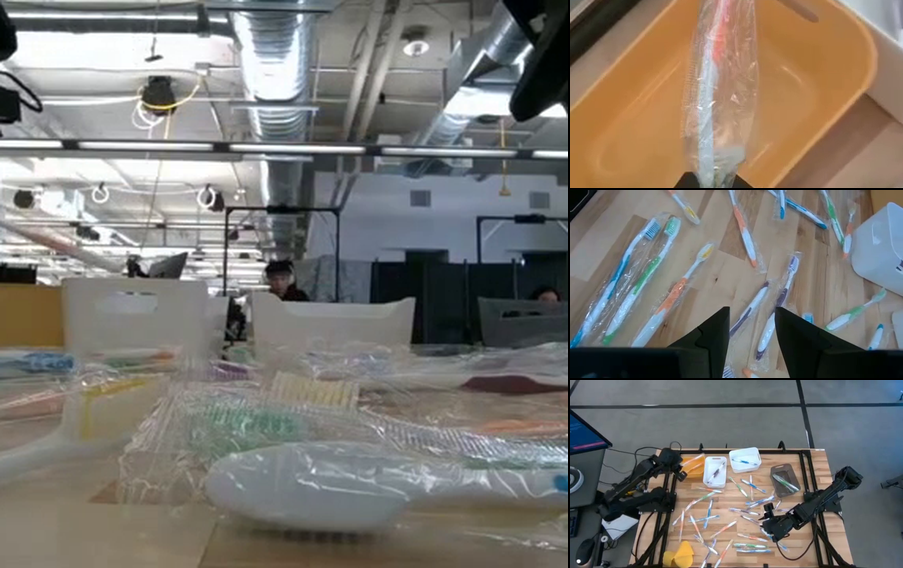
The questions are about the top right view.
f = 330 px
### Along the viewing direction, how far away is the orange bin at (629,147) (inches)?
Roughly 10.5 in from the viewpoint.

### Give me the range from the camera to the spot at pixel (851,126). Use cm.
Looks like 26.6 cm.

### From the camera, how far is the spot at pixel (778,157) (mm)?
It's roughly 240 mm from the lens.

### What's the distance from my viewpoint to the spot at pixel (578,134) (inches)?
9.5 in from the camera.

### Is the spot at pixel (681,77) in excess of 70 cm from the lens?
No.

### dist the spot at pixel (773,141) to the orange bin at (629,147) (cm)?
About 11.8 cm, straight-line.

